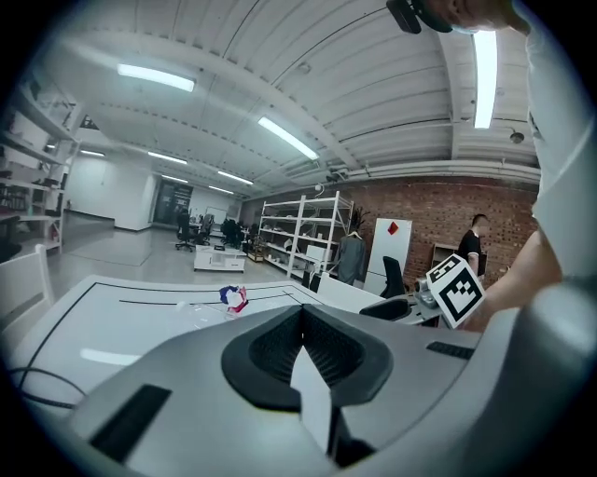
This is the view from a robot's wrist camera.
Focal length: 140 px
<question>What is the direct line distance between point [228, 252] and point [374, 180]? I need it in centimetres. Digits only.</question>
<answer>337.3</answer>
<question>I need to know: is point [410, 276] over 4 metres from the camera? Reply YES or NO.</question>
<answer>NO</answer>
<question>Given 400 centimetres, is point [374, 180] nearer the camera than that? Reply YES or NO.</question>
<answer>YES</answer>
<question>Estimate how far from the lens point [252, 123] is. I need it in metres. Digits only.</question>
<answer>2.105</answer>
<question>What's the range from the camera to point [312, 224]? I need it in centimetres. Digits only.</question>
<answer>374.5</answer>
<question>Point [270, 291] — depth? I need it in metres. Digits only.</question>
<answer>0.521</answer>
